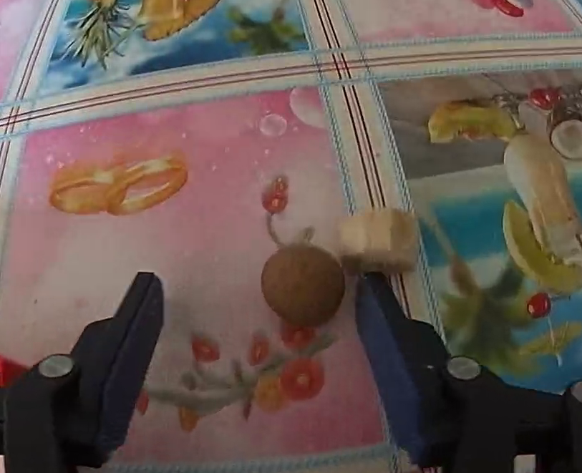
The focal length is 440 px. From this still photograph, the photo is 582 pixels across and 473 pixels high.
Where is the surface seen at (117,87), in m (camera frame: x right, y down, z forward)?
(-0.072, -0.061, 0.167)

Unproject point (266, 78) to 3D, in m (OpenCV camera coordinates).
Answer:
(-0.009, -0.062, 0.166)

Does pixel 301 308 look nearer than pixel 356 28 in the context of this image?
Yes

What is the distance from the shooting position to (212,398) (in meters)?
0.119

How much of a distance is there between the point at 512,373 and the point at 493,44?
0.461 ft

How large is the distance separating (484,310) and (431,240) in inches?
1.13

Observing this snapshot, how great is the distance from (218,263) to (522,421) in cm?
9.7

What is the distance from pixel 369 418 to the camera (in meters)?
0.116

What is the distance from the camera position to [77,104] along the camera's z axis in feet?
0.538

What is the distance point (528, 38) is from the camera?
0.569ft

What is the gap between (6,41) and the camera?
7.29 inches

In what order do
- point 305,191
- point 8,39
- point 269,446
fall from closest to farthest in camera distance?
1. point 269,446
2. point 305,191
3. point 8,39

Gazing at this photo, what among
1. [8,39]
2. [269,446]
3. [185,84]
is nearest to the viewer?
[269,446]

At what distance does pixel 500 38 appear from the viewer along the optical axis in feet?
0.570

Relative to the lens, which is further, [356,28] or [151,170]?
[356,28]

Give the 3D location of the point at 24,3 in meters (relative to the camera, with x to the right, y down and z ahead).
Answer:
(-0.158, -0.134, 0.199)

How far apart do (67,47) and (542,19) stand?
0.793 feet

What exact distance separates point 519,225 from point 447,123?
47mm

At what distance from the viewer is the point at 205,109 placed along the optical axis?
160 mm

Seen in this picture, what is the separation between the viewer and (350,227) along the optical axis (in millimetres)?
122

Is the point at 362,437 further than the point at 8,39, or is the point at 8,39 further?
the point at 8,39

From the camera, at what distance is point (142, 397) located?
0.119 meters

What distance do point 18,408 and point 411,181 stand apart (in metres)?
0.131
